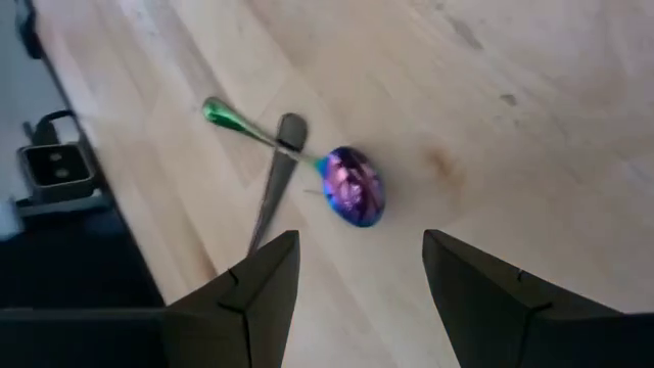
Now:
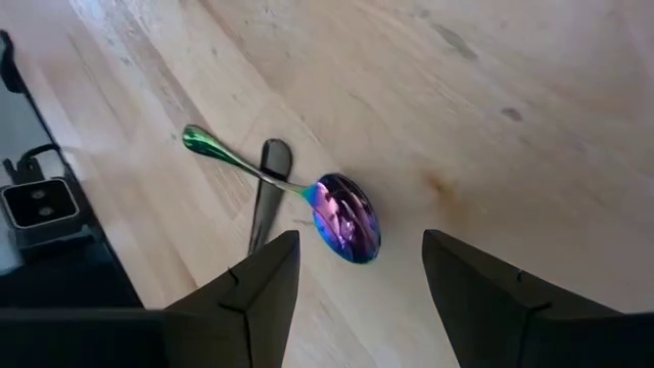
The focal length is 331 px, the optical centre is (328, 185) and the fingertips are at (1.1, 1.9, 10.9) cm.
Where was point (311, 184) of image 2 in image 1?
[323, 156]
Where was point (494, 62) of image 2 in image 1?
[497, 53]
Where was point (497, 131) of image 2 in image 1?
[495, 114]
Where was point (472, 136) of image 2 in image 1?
[474, 118]
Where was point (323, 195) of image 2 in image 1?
[333, 167]
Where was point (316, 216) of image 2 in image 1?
[325, 186]
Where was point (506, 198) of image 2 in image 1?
[499, 175]
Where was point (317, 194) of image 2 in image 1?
[328, 166]
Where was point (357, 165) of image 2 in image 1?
[367, 140]
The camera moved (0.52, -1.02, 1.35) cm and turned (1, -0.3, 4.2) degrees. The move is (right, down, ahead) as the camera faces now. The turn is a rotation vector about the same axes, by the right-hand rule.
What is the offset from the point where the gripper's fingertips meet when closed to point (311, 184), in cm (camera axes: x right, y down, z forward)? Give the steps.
Same point in image 1: (323, 156)
Lens distortion: small
With the camera's turn undone = (323, 156) rotated by (-1, 0.3, -4.2) degrees = (323, 162)
Disparity in y = 162 - 184 = -22 px
Pixels from centre = 162 - 185 = -23 px
Depth = (focal length * move down - pixels from centre * move ahead) / disparity = (331 * (-1.02) - (-23) * 1.35) / (-22) = (-337.62 - (-31.05)) / (-22) = -306.57 / (-22) = 13.9 cm
Right of the camera = (x - centre x) * depth / focal length = (311 - 328) * 13.9 / 331 = -0.7 cm
Down from the camera = (y - centre y) * depth / focal length = (184 - 185) * 13.9 / 331 = 0.0 cm
From the fingertips = (right, down, depth) - fingertips = (-0.7, 0.0, 13.9) - (1.1, 1.9, 10.9) = (-1.8, -1.9, 3.0) cm
Between the fingers? no
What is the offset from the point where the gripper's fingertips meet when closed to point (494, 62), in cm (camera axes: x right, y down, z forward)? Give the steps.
Same point in image 1: (497, 53)
Lens distortion: small
With the camera's turn undone = (497, 53) rotated by (-1, 0.3, -4.2) degrees = (488, 47)
Disparity in y = 47 - 62 = -15 px
Pixels from centre = 47 - 185 = -138 px
Depth = (focal length * move down - pixels from centre * move ahead) / disparity = (331 * (-1.02) - (-138) * 1.35) / (-15) = (-337.62 - (-186.3)) / (-15) = -151.32 / (-15) = 10.1 cm
Right of the camera = (x - centre x) * depth / focal length = (494 - 328) * 10.1 / 331 = 5.1 cm
Down from the camera = (y - centre y) * depth / focal length = (62 - 185) * 10.1 / 331 = -3.8 cm
From the fingertips = (right, down, depth) - fingertips = (5.1, -3.8, 10.1) - (1.1, 1.9, 10.9) = (4.0, -5.7, -0.8) cm
Between the fingers? no
